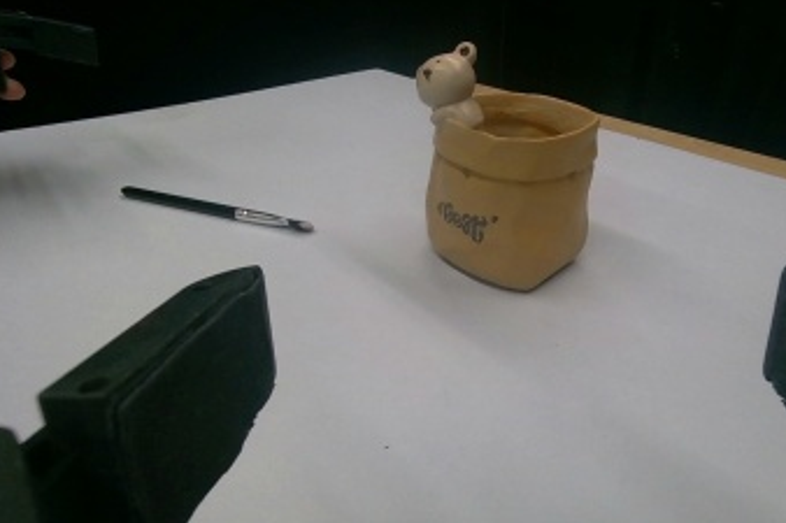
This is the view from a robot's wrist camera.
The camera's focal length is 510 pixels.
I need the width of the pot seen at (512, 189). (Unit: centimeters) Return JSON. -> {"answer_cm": 7.6}
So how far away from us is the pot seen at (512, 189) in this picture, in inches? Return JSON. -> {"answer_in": 8.6}
